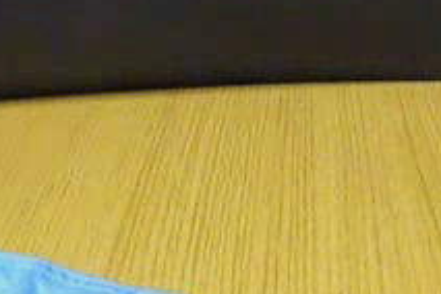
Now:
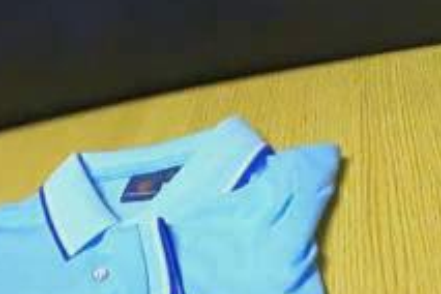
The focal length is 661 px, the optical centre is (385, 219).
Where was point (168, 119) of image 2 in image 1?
out of view
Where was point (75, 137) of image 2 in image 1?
out of view
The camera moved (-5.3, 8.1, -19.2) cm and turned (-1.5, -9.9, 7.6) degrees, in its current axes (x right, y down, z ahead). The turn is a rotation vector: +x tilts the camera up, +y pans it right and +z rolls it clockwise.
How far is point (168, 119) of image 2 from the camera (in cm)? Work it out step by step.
In image 1: out of view, so can't triangulate
Depth: about 52.1 cm
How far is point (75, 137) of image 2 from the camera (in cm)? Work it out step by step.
In image 1: out of view, so can't triangulate
Depth: about 52.4 cm
